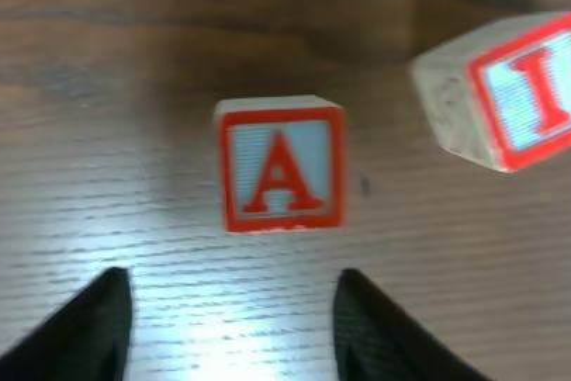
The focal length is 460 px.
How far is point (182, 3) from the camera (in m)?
0.130
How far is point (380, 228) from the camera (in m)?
0.142
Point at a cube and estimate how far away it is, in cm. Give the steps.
Location: (279, 131)
Opposite edges: (219, 167), (343, 161)
Apparent size = sqrt((343 - 219)**2 + (167 - 161)**2) = 124 px
Actual size ~ 2.9 cm
Distance from the camera = focal length * actual size / apparent size = 460 * 2.9 / 124 = 10.8 cm
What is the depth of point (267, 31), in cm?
13.2
